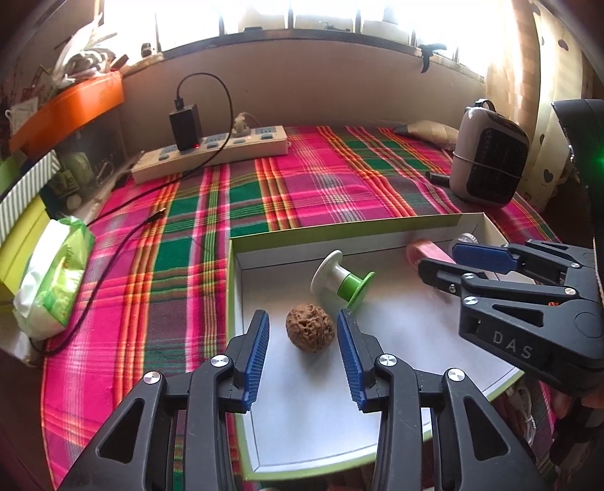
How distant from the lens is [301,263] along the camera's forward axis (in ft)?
0.603

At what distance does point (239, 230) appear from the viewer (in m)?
0.211

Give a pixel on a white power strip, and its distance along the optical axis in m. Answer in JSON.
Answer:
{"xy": [211, 151], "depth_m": 0.294}

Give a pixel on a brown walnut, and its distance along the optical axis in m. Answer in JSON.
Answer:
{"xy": [310, 333], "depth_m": 0.124}

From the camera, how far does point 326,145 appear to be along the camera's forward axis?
0.351m

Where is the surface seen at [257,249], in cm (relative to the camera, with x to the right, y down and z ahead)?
(-3.3, -0.6, 16.7)

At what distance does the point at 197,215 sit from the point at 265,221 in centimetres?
7.8

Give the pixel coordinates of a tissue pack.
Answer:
(52, 276)

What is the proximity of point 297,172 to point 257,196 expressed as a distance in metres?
0.069

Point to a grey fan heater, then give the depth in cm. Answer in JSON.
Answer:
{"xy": [488, 160], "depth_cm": 20.0}

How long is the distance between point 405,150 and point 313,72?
0.244 metres

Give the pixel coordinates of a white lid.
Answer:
(466, 239)

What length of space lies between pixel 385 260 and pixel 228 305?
128mm

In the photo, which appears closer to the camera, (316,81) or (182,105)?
(182,105)

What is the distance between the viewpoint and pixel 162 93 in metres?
0.324

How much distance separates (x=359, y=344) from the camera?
88mm

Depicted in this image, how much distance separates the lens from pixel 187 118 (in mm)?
266

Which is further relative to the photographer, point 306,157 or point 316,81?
point 316,81

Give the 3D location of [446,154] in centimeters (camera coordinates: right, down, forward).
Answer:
(29.0, -20.7, 36.9)

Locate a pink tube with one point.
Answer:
[430,253]

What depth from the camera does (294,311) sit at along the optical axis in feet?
0.437

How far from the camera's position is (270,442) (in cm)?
10.0
